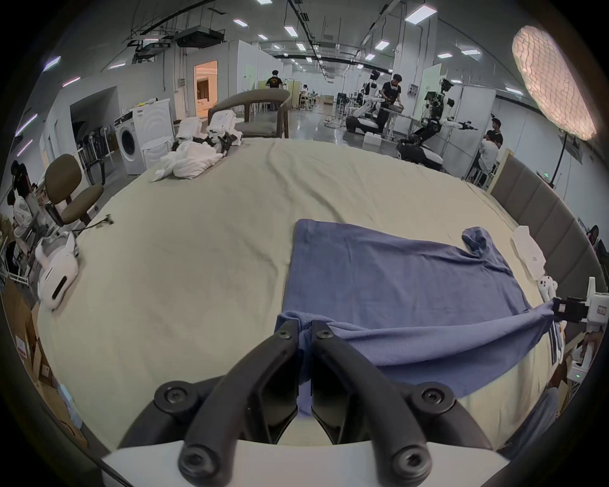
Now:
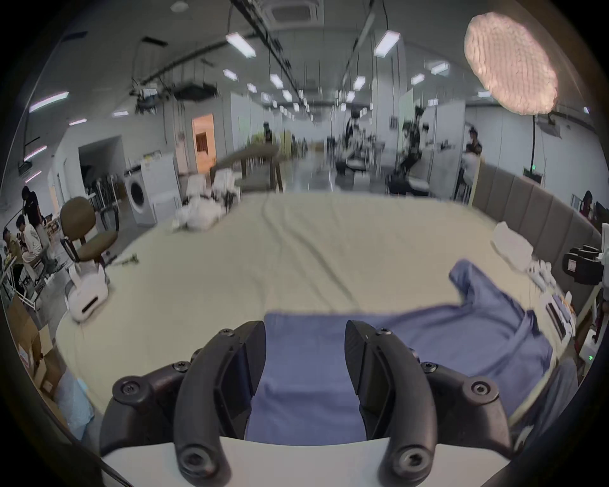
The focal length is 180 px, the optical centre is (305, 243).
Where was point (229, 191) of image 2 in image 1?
[228, 133]
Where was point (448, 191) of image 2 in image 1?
[461, 170]
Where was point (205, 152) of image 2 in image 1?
[206, 99]
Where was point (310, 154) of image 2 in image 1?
[318, 108]
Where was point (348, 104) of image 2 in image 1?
[366, 64]
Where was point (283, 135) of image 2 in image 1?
[292, 85]
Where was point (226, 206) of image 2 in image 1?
[223, 150]
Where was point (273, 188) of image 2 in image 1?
[278, 135]
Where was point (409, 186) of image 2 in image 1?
[423, 155]
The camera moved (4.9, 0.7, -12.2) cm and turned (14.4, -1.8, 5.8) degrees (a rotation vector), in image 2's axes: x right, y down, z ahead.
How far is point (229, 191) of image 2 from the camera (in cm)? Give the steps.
Match in image 1: (228, 133)
Lens distortion: too large to triangulate
Depth by eye ≈ 83.5 cm
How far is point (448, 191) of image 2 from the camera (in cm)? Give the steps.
Match in image 1: (461, 170)
Lens distortion: too large to triangulate
Depth by eye ≈ 231.2 cm
